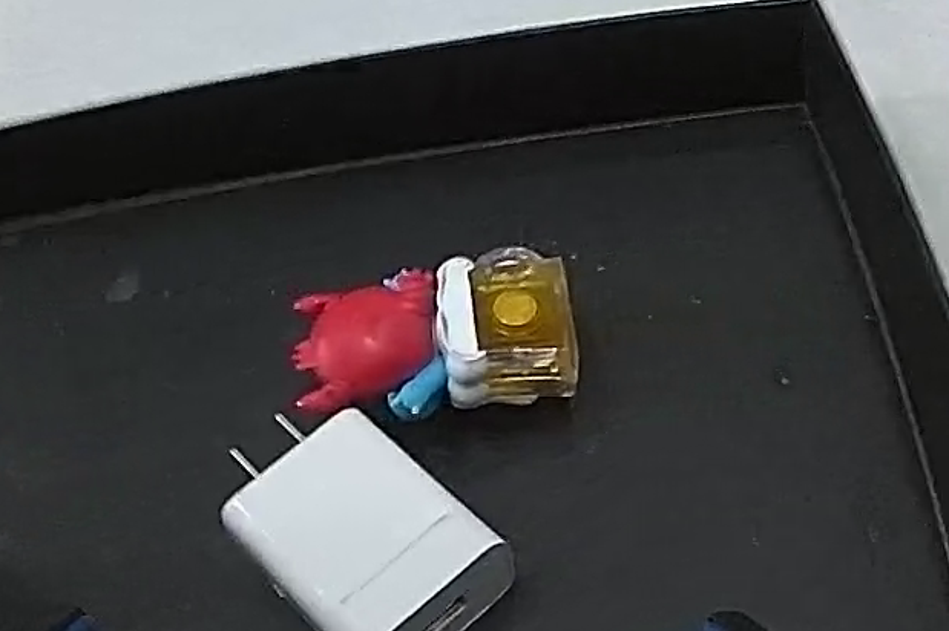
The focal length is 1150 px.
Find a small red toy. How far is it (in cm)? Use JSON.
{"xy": [373, 333], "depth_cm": 24.0}
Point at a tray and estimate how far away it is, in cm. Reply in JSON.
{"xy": [49, 319], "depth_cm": 29.6}
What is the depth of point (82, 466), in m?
0.264
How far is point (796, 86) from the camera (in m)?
0.286
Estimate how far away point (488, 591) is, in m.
0.217
